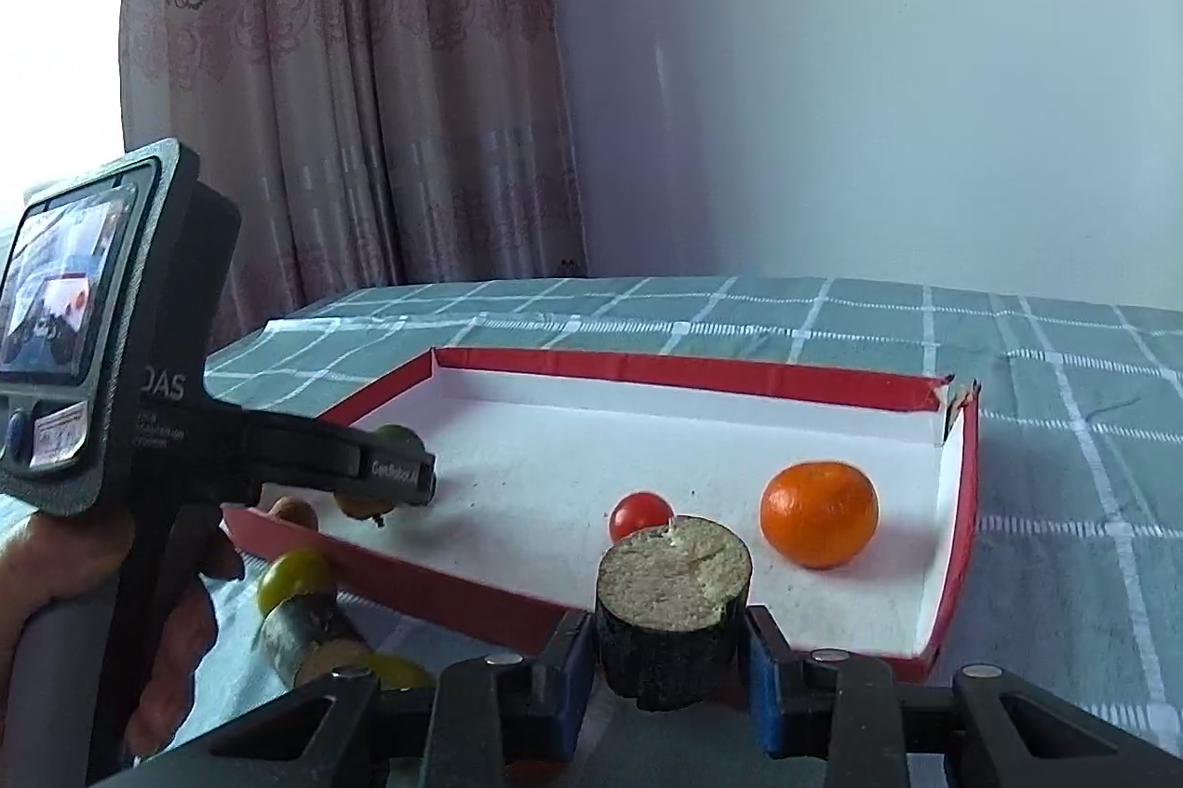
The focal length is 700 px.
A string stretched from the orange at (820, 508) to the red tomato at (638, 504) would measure three inches.
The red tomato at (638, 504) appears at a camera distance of eleven inches.
